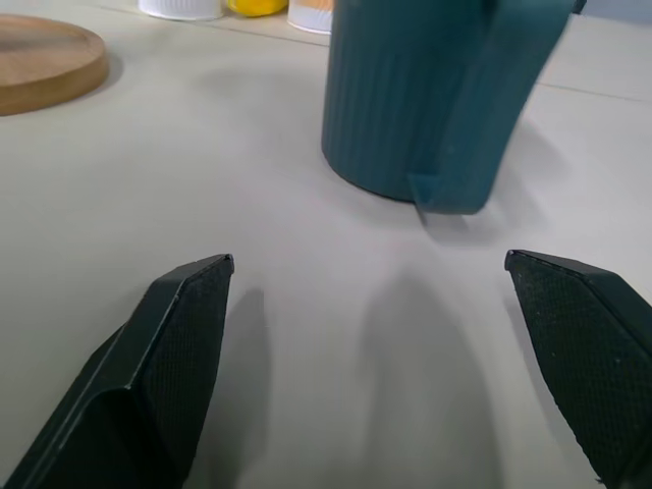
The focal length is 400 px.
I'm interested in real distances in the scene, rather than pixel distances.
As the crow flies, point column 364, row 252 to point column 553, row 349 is 7 centimeters.
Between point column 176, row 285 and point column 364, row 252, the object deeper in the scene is point column 364, row 252.
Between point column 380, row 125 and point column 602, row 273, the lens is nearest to point column 602, row 273.
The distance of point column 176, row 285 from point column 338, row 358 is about 5 centimeters.
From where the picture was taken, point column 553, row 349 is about 8 centimeters away.
